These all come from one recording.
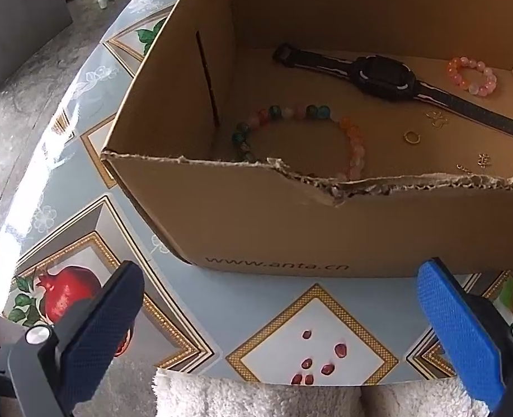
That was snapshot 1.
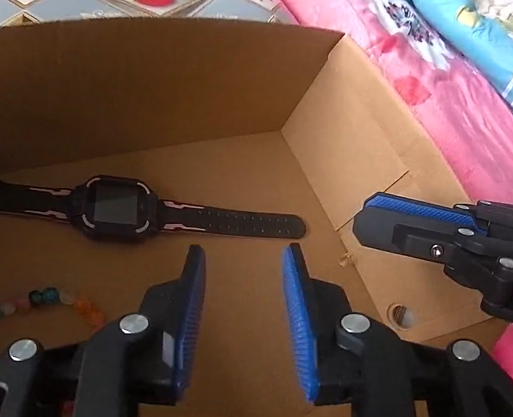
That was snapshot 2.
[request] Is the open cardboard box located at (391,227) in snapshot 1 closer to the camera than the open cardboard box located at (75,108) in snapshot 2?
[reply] Yep
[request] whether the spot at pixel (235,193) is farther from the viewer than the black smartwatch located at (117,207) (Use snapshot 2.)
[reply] Yep
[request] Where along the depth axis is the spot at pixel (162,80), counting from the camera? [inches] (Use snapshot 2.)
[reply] 8 inches
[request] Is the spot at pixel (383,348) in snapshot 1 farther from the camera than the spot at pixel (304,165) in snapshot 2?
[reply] Nope
